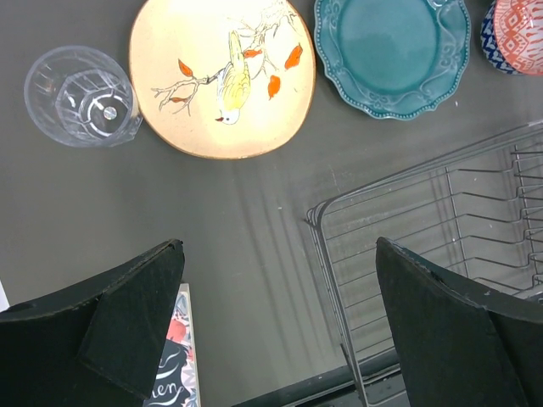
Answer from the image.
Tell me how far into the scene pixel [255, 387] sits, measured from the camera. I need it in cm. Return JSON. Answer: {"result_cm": 41.7}
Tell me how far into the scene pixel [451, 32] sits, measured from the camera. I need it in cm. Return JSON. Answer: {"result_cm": 41.2}
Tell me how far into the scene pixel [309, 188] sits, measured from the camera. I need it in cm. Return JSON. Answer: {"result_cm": 41.1}
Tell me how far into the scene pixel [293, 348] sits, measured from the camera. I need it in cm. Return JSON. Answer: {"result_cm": 42.3}
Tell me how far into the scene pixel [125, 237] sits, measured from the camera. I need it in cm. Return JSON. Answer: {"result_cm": 37.4}
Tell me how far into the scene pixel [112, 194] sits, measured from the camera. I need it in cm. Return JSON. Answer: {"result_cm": 36.8}
